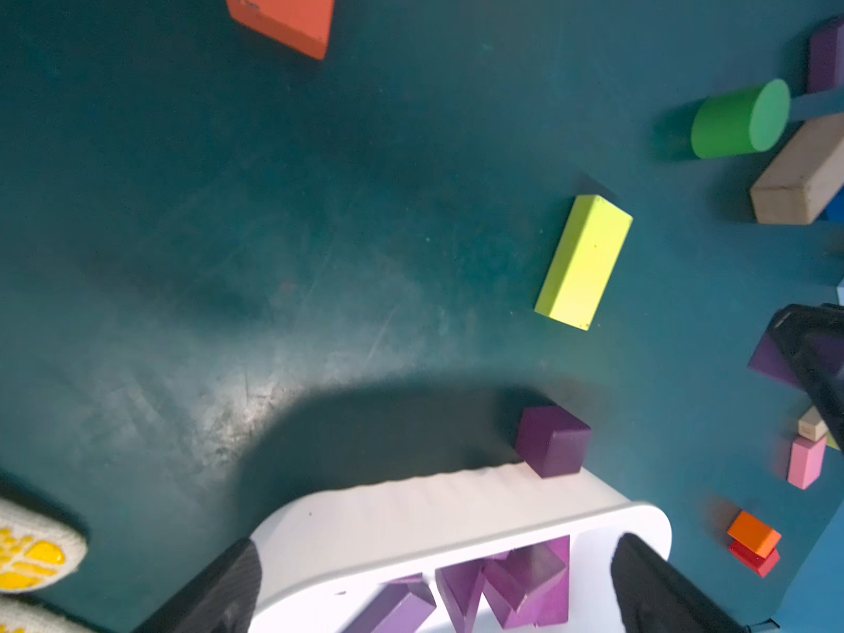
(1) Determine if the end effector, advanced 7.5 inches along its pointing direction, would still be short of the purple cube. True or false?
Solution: False.
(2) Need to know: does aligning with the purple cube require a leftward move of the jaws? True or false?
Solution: False.
